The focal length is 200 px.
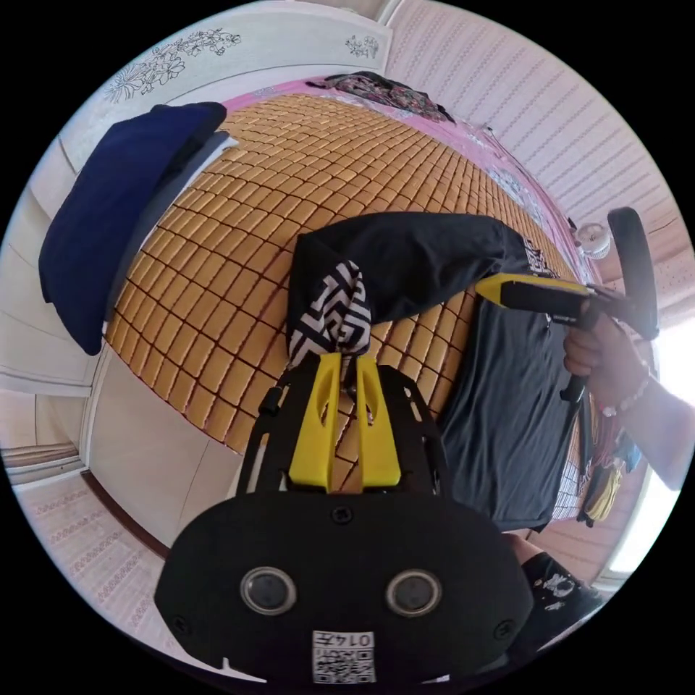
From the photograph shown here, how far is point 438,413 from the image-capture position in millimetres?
225

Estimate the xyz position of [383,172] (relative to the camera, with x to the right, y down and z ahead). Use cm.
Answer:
(6.1, -33.4, 28.4)

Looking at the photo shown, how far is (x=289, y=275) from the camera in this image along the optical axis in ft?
0.691

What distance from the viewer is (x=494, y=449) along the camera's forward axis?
0.792 ft

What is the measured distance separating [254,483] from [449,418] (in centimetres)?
22.5

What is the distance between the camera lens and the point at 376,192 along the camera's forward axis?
0.266m

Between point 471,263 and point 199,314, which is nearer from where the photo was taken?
point 199,314

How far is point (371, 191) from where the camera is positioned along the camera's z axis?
26.4cm

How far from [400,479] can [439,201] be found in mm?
435

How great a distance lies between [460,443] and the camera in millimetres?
222

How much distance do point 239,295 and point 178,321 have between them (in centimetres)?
7.8

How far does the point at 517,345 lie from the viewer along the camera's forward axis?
11.12 inches

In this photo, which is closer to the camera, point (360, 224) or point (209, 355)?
point (209, 355)

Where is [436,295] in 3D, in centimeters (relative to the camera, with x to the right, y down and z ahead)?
(11.2, -7.7, 24.4)

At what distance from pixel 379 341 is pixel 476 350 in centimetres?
14.3

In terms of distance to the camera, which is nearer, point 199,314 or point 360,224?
point 199,314

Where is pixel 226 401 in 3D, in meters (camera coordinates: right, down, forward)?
(-0.123, 0.047, 0.178)

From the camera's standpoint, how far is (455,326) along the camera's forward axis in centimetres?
25.4

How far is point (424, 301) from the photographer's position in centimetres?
23.8

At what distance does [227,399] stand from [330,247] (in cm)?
20.0

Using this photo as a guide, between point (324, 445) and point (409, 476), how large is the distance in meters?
0.032
